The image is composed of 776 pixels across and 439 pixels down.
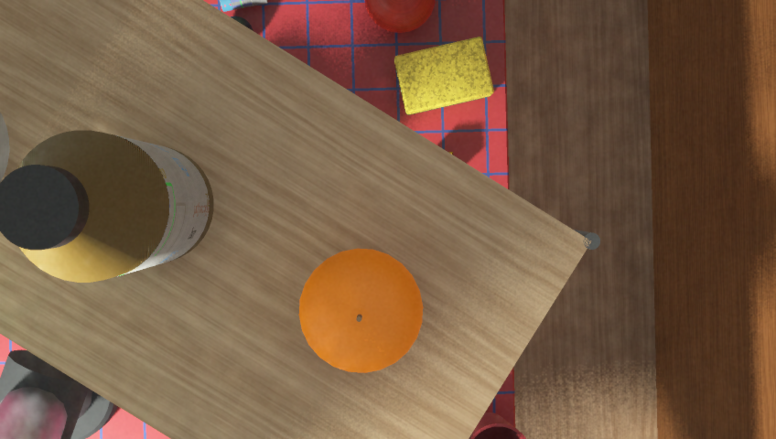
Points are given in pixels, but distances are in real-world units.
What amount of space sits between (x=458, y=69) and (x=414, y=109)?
0.207 feet

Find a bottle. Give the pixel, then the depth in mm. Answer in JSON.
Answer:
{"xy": [103, 205], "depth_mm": 391}

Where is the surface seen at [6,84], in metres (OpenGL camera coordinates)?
(-0.201, 0.071, -0.550)

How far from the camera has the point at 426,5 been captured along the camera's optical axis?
1094 mm

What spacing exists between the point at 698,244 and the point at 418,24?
0.76 metres

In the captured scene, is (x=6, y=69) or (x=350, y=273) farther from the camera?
(x=6, y=69)

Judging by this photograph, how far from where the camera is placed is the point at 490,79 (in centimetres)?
111.8

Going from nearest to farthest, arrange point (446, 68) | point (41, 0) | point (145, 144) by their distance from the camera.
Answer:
point (145, 144) < point (41, 0) < point (446, 68)

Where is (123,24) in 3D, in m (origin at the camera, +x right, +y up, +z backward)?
(-0.139, 0.103, -0.550)

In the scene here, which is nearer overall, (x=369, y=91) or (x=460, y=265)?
(x=460, y=265)

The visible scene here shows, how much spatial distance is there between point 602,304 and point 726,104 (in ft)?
1.82

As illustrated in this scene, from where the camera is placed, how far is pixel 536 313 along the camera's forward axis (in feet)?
1.81

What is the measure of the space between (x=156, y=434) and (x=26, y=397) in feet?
0.74

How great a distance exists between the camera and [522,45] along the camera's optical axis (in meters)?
1.94

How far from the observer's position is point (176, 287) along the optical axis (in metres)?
0.55

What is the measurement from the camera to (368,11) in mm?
1110

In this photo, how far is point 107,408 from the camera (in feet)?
3.69

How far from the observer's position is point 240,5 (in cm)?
113.3
